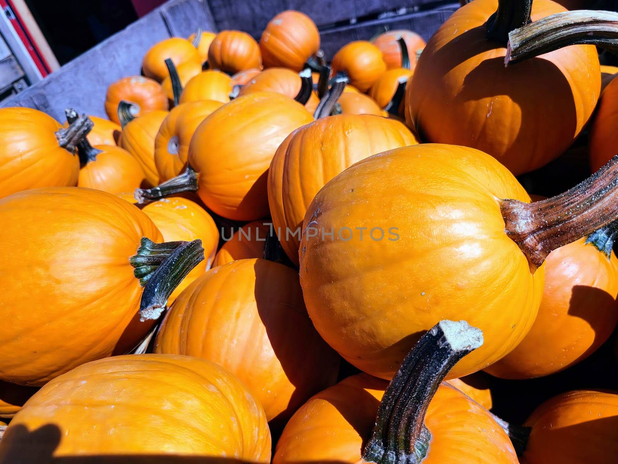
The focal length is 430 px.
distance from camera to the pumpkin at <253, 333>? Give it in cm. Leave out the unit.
45.1
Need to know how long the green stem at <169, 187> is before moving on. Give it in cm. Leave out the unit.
9.3
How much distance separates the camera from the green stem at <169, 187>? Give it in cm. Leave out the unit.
61.7
